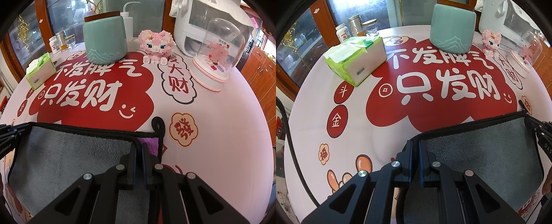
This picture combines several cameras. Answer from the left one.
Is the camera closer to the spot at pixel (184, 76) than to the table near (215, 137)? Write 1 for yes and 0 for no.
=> 0
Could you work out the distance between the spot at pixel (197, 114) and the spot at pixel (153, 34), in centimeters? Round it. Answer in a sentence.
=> The 3D distance between the spot at pixel (197, 114) and the spot at pixel (153, 34) comes to 20cm.
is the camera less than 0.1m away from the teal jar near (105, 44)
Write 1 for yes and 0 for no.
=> 0
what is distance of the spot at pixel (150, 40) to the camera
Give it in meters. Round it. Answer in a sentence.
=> The range from the camera to the spot at pixel (150, 40) is 0.19m.
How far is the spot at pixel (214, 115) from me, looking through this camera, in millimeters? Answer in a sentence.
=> The depth of the spot at pixel (214, 115) is 169mm.
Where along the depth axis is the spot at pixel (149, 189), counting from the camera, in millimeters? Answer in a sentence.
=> Relative to the camera, the spot at pixel (149, 189) sits at a depth of 62mm.
